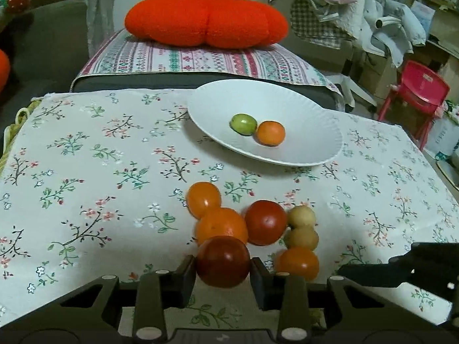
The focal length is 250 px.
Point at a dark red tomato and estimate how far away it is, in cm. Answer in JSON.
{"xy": [223, 260], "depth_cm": 14.3}
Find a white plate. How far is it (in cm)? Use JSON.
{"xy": [312, 144], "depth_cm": 31.1}
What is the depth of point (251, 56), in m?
0.440
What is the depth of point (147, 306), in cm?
7.7
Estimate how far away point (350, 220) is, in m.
0.258
